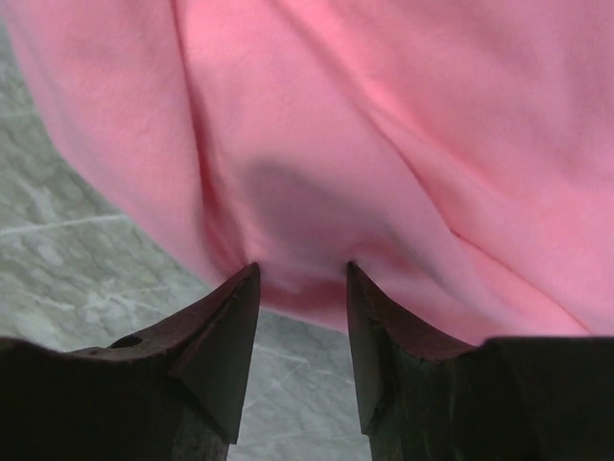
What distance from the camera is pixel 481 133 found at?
0.12 metres

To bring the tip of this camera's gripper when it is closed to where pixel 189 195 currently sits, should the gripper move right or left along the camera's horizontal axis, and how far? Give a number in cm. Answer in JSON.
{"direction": "left", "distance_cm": 3.2}

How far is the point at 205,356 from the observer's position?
82 millimetres

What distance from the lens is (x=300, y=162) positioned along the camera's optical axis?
0.10 metres

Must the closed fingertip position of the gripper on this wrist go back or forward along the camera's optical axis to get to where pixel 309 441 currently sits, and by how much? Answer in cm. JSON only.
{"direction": "forward", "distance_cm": 6.5}

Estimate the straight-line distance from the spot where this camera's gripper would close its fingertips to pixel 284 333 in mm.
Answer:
38

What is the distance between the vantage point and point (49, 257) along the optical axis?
145 mm

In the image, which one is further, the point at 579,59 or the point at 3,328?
the point at 3,328

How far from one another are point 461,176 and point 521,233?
3.0cm

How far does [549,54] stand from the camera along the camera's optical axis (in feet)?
0.34

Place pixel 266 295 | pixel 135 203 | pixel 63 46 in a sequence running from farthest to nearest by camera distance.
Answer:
pixel 266 295 → pixel 135 203 → pixel 63 46

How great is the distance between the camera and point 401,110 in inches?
4.57

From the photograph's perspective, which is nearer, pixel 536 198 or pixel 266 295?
pixel 536 198

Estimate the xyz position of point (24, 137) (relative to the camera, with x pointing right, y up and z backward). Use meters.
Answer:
(-0.095, 0.030, -0.122)

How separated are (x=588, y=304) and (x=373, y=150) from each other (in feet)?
0.31

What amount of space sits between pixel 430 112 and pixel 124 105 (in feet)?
0.28

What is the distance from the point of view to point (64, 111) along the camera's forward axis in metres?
0.10

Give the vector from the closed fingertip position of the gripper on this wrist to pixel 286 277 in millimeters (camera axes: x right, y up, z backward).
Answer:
(-6, -1, 1)

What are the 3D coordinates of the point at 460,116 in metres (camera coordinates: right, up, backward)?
(0.045, 0.034, -0.115)

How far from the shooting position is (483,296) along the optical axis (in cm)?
12.3

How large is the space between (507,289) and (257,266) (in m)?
0.09

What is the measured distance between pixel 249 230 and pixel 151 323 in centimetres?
7.0

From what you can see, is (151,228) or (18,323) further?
(18,323)

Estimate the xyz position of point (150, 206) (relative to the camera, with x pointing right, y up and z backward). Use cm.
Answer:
(-4.9, 0.6, -11.3)

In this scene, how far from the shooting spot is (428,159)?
4.58 inches

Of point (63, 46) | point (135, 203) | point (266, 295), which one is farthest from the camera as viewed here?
point (266, 295)
